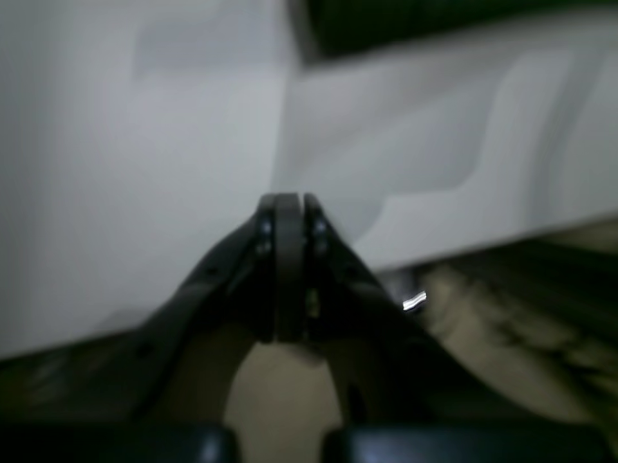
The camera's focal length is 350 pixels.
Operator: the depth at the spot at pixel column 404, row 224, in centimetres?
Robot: 12.9
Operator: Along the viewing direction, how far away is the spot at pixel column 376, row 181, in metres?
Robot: 0.125
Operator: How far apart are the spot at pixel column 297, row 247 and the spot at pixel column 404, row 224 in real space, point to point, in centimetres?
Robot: 5.1
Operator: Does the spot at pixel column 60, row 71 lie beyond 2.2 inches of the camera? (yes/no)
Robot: yes
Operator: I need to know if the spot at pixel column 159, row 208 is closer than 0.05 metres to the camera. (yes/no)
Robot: no
